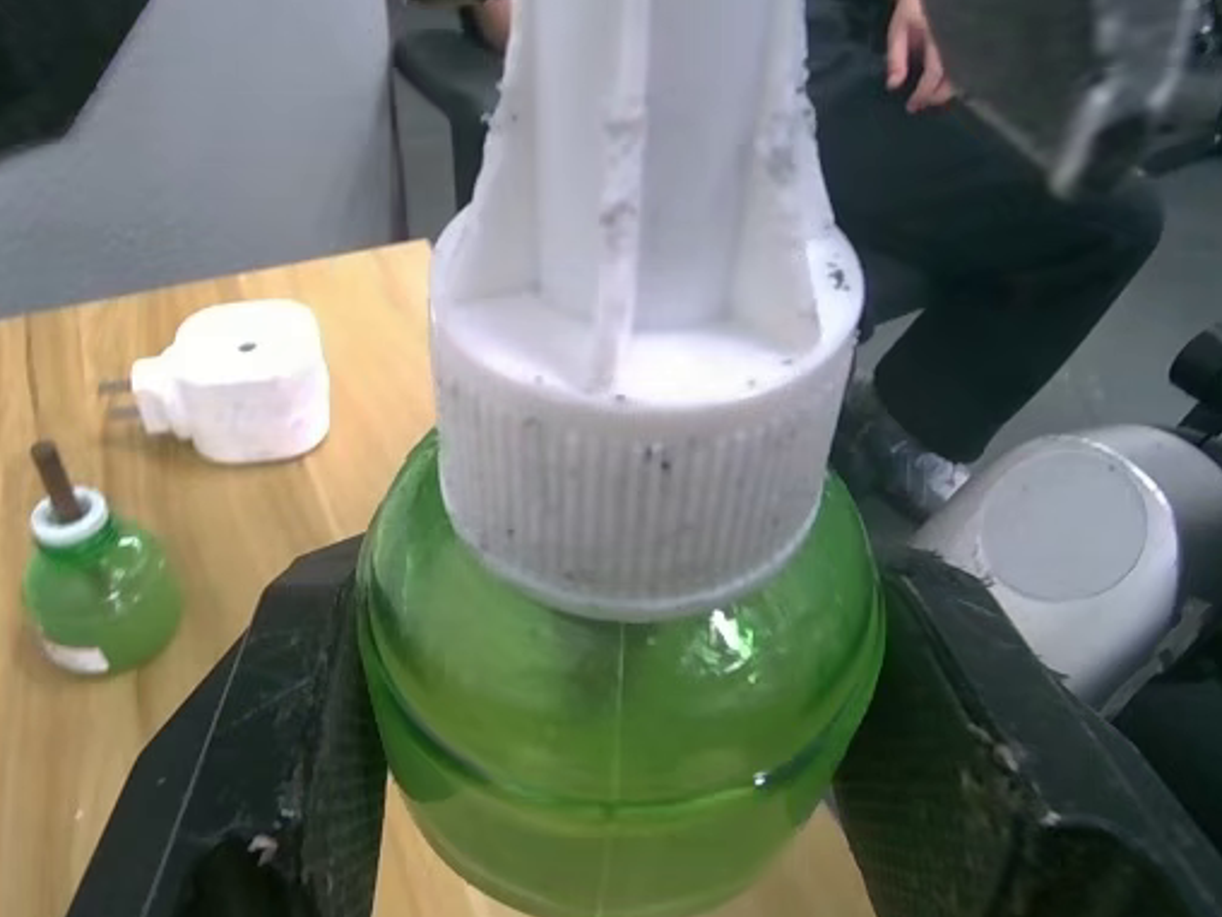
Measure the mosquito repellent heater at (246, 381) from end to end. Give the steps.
Actual size ≈ 7.6 cm
Endpoints: (131, 381), (328, 381)
Size in the image = 328 − 131 = 197 px
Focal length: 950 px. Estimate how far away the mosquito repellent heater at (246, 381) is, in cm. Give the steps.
Distance from the camera = focal length × actual size ÷ size in the image = 950 × 7.6 ÷ 197 = 36.6 cm
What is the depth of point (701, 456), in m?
0.052
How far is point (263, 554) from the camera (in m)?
0.337
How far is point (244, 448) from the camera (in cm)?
37.4
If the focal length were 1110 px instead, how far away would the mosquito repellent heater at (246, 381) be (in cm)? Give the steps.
Distance from the camera = focal length × actual size ÷ size in the image = 1110 × 7.6 ÷ 197 = 42.8 cm
